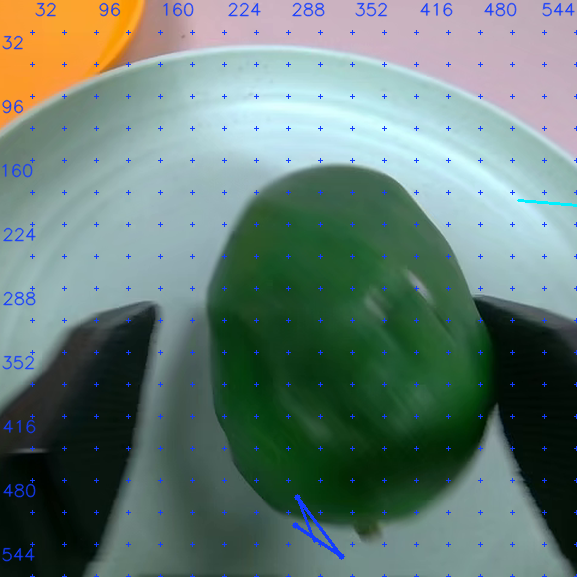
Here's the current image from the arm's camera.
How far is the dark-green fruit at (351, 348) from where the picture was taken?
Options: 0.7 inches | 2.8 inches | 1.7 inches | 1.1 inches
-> 2.8 inches
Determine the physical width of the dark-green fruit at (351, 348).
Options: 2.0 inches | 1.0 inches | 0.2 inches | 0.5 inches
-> 2.0 inches
